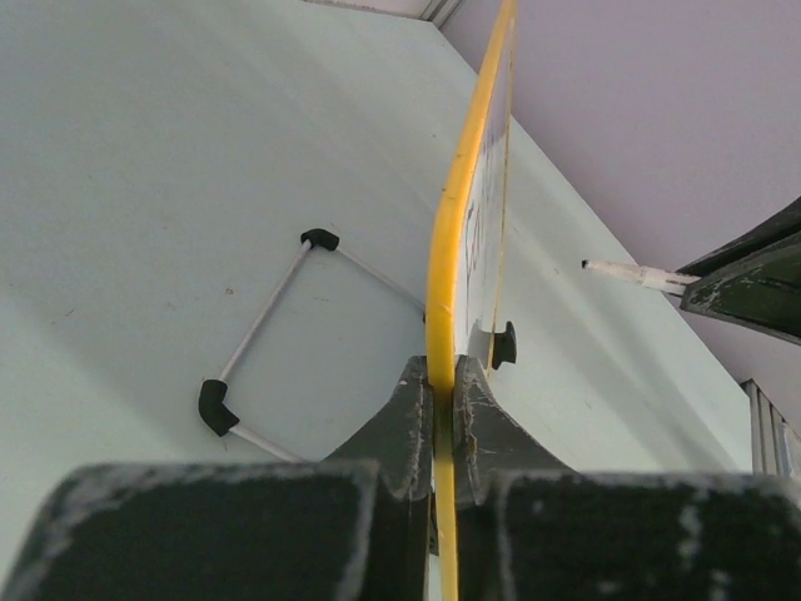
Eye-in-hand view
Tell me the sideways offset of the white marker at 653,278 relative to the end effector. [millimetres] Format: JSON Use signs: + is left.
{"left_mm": -99}
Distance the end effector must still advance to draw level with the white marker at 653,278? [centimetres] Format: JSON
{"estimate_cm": 9.5}
